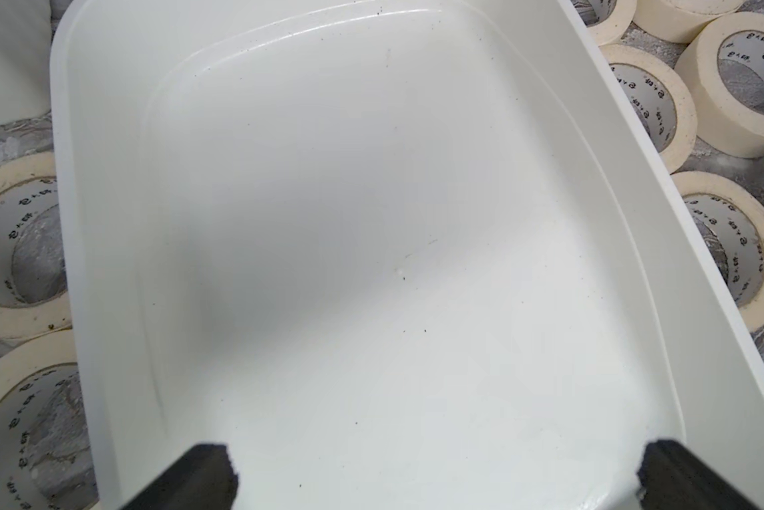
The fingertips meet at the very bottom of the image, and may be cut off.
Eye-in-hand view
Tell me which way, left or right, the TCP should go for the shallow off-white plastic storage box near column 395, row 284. left
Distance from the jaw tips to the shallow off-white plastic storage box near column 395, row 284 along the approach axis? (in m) approx. 0.209 meters
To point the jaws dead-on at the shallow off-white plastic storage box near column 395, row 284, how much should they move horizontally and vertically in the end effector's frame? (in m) left by 0.030 meters and down by 0.100 meters
